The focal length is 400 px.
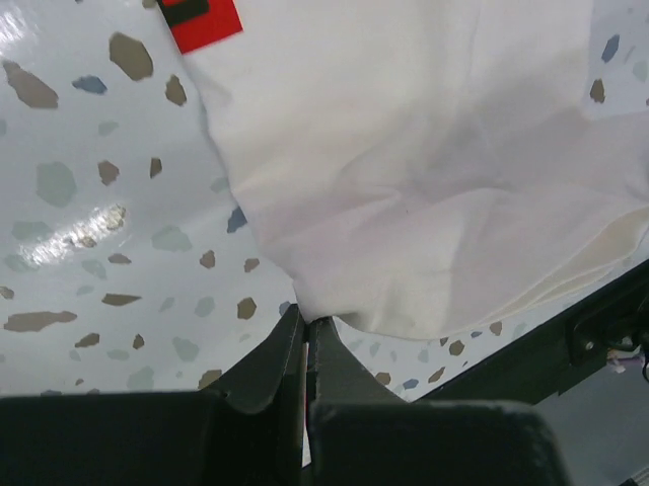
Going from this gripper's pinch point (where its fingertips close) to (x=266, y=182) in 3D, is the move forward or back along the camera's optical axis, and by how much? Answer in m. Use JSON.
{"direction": "forward", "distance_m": 0.061}

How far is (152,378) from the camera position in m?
0.242

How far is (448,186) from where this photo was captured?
244 millimetres

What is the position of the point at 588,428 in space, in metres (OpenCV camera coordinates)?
(0.333, 0.236, 0.505)

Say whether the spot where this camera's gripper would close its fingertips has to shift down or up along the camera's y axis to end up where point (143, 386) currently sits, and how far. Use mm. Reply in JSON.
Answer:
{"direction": "down", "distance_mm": 62}

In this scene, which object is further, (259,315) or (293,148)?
(259,315)

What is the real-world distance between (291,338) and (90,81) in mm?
143

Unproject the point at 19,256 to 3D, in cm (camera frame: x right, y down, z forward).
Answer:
(-14.7, 0.5, 18.4)

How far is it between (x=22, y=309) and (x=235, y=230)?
112 mm

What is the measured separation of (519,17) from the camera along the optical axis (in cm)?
21.8

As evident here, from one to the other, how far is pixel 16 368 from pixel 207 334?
0.323 ft

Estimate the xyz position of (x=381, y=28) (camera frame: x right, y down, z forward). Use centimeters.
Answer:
(2.5, -10.8, 19.5)

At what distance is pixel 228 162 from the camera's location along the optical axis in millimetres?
197

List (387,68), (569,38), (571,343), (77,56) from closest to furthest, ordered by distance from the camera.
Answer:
(77,56) < (387,68) < (569,38) < (571,343)

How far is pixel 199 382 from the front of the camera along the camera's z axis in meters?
0.256

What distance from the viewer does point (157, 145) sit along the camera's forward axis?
0.184 metres

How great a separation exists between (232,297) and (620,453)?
0.671 m

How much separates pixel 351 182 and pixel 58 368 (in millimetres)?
193

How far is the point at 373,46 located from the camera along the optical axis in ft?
0.646

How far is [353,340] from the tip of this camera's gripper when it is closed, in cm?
15.0

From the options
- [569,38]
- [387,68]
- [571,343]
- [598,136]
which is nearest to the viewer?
[387,68]

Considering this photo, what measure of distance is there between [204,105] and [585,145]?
253 millimetres

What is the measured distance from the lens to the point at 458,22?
204 mm

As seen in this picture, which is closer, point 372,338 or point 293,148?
point 293,148

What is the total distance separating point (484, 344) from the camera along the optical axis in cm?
34.9

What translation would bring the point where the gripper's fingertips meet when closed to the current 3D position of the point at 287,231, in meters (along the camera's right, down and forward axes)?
(-0.016, -0.033, 0.075)

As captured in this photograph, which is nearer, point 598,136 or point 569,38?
point 569,38
